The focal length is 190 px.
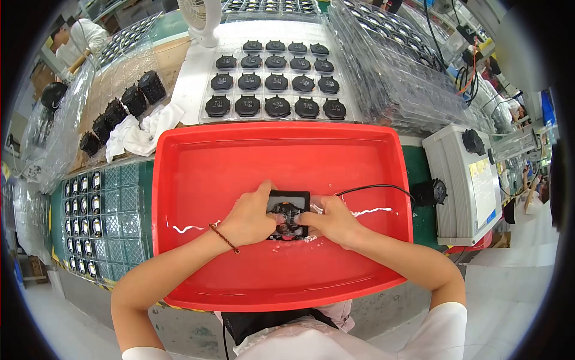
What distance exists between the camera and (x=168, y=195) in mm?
263

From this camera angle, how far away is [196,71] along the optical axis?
0.34 metres

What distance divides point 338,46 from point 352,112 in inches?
8.54

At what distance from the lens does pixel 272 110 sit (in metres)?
0.33

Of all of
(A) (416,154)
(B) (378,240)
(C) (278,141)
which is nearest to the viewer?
(B) (378,240)

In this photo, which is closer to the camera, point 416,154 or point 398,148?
point 398,148

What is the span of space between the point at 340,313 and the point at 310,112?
0.51 meters

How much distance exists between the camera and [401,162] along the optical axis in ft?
0.94

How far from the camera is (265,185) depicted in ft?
0.93

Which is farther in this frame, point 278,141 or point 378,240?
point 278,141

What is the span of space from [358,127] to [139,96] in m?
0.46

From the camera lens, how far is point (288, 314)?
1.201 feet

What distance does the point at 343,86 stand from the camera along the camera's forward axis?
14.12 inches

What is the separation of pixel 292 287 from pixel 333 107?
34.6 centimetres

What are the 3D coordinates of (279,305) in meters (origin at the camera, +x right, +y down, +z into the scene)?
(-0.005, 0.194, 0.252)

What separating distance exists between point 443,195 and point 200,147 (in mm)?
482

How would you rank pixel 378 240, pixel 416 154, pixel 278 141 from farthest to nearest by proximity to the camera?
pixel 416 154
pixel 278 141
pixel 378 240

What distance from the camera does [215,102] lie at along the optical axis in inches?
12.29

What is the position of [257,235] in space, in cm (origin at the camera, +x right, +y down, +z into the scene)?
(-3.3, 6.5, 23.2)

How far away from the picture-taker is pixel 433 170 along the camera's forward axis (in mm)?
345

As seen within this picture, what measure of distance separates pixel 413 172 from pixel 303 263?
1.141 ft

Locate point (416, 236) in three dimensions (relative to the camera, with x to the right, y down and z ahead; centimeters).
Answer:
(32.9, 12.6, 35.3)
